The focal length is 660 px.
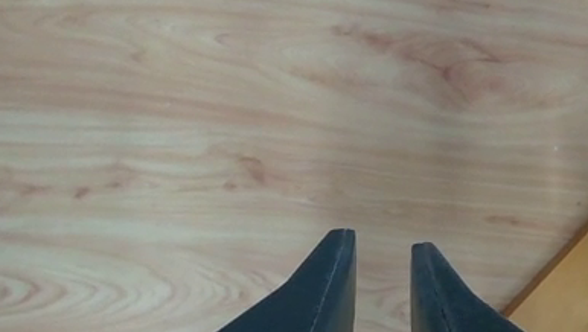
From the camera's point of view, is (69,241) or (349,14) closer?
(69,241)

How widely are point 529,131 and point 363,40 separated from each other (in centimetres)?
14.1

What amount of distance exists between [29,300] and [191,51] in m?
0.194

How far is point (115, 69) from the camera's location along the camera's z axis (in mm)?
469

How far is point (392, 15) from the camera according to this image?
1.592 feet

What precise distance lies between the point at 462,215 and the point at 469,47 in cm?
12.7

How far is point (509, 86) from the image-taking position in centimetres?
48.0

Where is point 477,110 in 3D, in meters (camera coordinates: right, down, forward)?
(0.137, -0.041, 0.475)

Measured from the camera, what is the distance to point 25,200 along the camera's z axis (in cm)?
45.2

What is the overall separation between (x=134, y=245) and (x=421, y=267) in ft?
1.156

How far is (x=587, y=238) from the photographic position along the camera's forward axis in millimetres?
444

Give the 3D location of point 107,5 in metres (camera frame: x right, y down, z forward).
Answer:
(-0.127, -0.112, 0.477)

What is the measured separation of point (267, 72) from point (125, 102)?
3.86 inches

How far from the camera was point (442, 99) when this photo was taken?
47.5 cm

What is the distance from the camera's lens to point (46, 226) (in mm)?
450

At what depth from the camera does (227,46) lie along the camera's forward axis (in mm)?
476

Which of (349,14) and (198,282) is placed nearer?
(198,282)

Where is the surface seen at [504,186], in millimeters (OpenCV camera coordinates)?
(155, 15, 467)

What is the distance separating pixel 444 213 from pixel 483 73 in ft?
0.364

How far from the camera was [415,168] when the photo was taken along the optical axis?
0.466 meters
